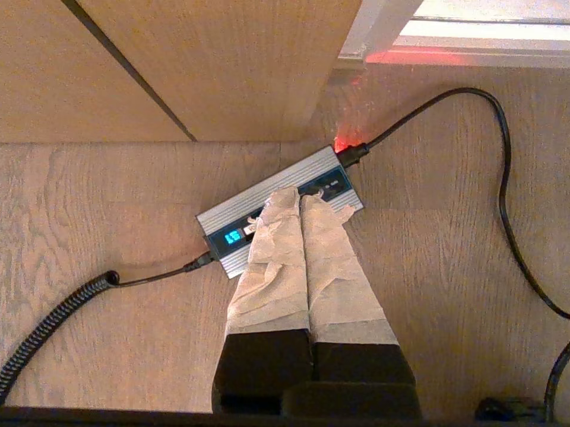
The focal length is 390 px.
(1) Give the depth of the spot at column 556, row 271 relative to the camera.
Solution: approximately 0.621 meters
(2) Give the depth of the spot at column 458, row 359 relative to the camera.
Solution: approximately 0.610 meters
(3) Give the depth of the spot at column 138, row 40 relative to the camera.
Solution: approximately 0.246 meters
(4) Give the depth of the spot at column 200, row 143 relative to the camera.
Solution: approximately 0.589 meters
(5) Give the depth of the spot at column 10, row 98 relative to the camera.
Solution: approximately 0.349 meters
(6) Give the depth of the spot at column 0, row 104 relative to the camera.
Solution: approximately 0.366 meters
